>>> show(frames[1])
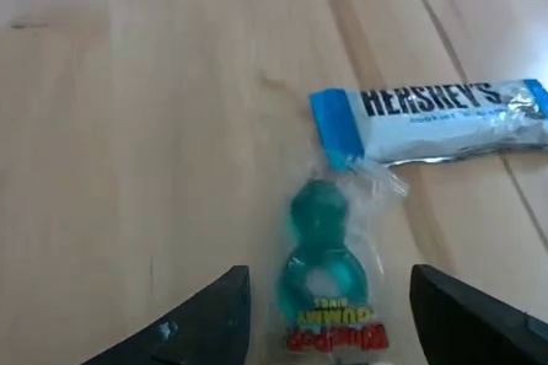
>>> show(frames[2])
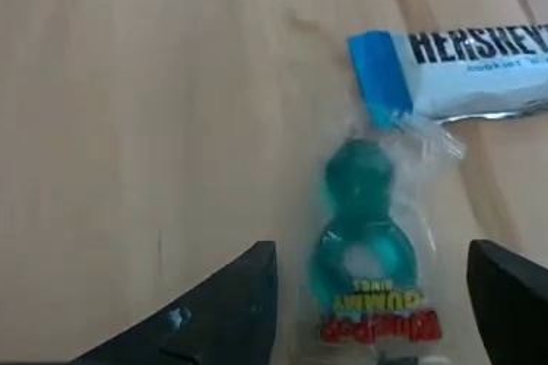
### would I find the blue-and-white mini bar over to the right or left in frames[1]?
right

